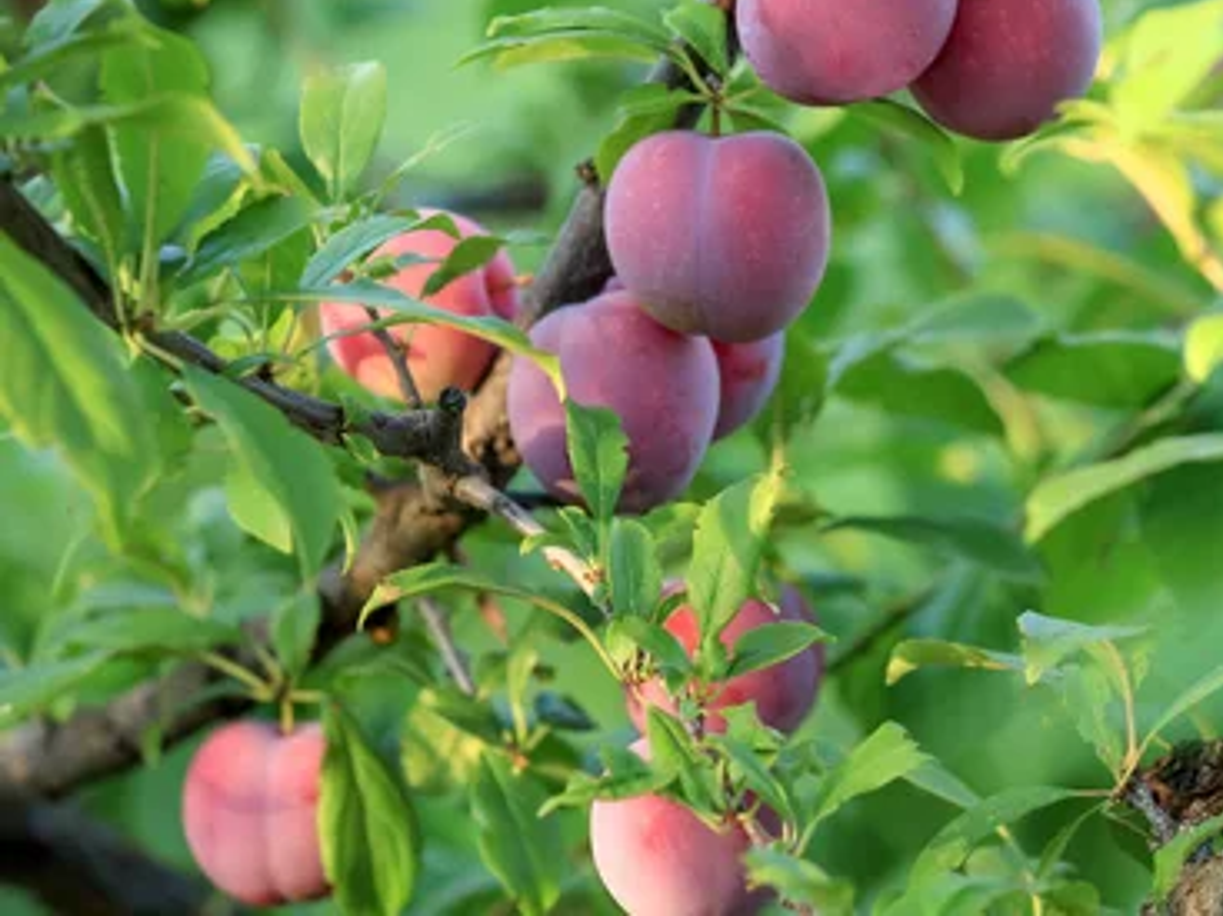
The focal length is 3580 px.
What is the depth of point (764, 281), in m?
0.836
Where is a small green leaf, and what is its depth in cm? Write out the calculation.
Location: (274, 474)
Edges: (201, 371), (324, 561)
Span in pixels = √((324 - 201)² + (561 - 371)²) = 226 px
Physical span ≈ 4.6 cm
Depth = focal length × physical span / span in pixels = 3580 × 4.6 / 226 = 72.9 cm
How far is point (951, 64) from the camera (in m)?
0.839
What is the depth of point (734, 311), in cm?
83.7
